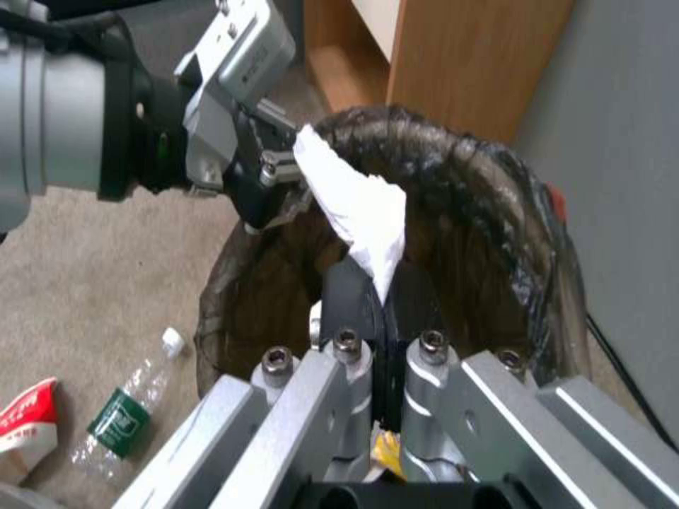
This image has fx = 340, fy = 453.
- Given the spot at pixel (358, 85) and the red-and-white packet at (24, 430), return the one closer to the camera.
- The red-and-white packet at (24, 430)
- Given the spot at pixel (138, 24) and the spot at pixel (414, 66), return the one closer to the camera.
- The spot at pixel (414, 66)
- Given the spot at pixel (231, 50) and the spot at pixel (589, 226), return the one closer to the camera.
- The spot at pixel (231, 50)
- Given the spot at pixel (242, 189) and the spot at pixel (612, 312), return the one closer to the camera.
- The spot at pixel (242, 189)
